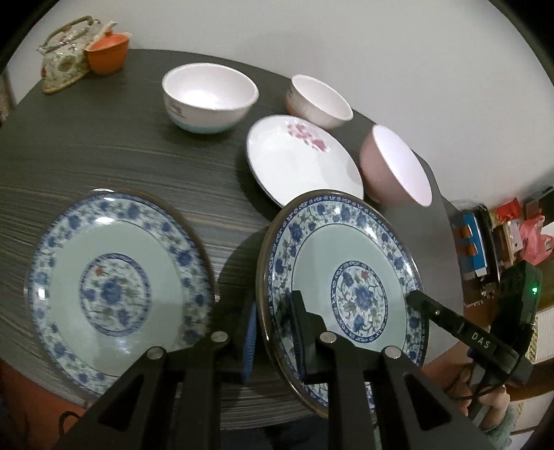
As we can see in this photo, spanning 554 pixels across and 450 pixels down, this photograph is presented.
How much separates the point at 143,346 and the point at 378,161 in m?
0.325

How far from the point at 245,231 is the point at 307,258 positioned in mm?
85

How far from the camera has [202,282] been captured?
16.4cm

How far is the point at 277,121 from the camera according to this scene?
259 mm

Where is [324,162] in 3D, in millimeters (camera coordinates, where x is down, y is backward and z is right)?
(-107, -293, 73)

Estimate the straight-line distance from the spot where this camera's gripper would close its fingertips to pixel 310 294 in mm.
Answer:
28

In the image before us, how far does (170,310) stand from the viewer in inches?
6.08

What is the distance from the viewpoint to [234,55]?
0.321 meters

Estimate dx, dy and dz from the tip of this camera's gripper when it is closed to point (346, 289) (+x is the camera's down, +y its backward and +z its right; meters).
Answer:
(0.007, -0.028, 0.057)

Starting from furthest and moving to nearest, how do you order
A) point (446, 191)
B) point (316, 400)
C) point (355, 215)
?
point (446, 191) → point (355, 215) → point (316, 400)

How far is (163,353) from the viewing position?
2.40 inches

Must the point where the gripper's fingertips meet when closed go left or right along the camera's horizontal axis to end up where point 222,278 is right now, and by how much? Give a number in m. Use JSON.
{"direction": "left", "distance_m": 0.046}

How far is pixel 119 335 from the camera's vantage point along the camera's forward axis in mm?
124

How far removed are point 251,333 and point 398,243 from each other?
18.2cm

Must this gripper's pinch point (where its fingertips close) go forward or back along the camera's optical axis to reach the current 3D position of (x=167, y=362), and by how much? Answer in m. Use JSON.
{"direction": "back", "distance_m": 0.070}

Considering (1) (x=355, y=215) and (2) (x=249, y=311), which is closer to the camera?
(2) (x=249, y=311)

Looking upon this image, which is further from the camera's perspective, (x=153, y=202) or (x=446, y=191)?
(x=446, y=191)

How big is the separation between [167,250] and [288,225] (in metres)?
0.108

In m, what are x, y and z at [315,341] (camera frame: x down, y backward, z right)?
(0.041, -0.075, 0.016)

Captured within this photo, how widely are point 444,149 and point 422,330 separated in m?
0.672

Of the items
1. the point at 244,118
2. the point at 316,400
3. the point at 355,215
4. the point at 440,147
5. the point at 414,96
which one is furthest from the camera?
the point at 440,147

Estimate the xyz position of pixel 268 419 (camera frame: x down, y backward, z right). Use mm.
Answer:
(180, -152, -6)

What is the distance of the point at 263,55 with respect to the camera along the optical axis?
1.069 ft

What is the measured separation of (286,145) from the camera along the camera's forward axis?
27.3 cm

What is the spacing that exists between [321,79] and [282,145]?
0.887 ft

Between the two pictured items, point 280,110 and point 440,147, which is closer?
point 280,110

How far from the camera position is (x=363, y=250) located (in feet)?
0.601
